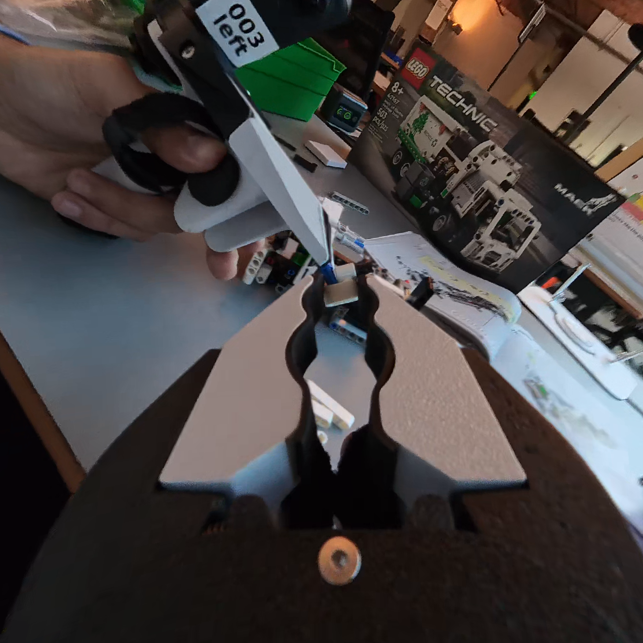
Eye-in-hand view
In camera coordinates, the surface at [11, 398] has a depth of 0.279 m.
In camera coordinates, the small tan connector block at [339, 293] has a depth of 0.146 m.
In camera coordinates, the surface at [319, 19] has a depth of 0.201 m.
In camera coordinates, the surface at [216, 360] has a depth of 0.094 m.
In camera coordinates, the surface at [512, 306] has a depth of 0.426 m.
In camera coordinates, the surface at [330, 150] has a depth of 0.547 m.
